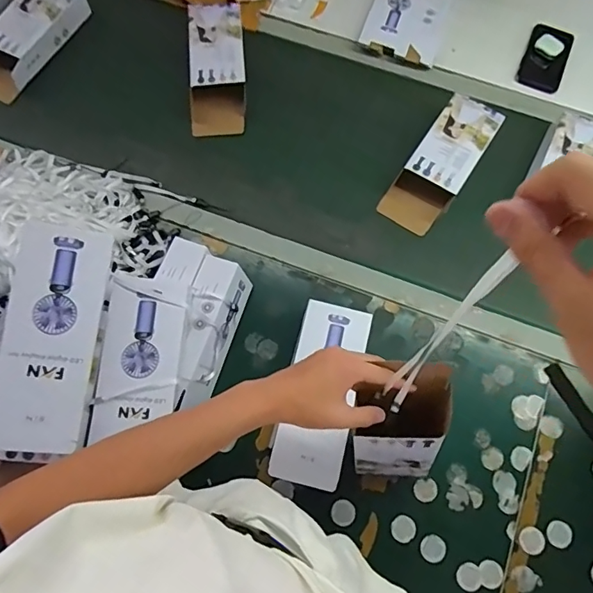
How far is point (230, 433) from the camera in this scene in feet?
1.373

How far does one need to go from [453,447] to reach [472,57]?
70.6 cm

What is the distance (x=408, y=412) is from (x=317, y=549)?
6.27 inches

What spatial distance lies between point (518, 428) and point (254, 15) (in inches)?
34.07

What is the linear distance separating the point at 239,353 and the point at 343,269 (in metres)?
0.214

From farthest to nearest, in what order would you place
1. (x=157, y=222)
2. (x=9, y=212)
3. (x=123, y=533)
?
(x=157, y=222) → (x=9, y=212) → (x=123, y=533)

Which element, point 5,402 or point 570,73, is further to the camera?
point 570,73

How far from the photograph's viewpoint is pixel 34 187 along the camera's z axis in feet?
2.424

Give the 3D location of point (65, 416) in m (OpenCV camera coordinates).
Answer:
(-0.260, 0.135, 0.539)

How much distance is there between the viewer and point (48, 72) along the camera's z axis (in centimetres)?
90.6

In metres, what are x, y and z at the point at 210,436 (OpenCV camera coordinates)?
(-0.073, 0.119, 0.408)

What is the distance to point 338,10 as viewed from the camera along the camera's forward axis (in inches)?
37.18

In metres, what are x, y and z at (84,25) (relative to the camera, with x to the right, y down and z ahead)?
(-0.411, -0.525, 0.929)

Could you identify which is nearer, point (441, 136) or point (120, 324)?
point (120, 324)

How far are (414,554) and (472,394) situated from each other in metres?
0.240

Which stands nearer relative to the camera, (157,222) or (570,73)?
(157,222)

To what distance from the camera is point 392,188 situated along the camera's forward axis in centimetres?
80.7

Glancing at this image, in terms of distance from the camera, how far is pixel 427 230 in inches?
31.59

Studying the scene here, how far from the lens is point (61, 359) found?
0.537m

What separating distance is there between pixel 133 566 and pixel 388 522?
448mm

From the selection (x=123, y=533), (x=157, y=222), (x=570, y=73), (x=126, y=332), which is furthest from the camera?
(x=570, y=73)

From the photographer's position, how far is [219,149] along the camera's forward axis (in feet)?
2.790

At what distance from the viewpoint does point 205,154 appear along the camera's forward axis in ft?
2.782
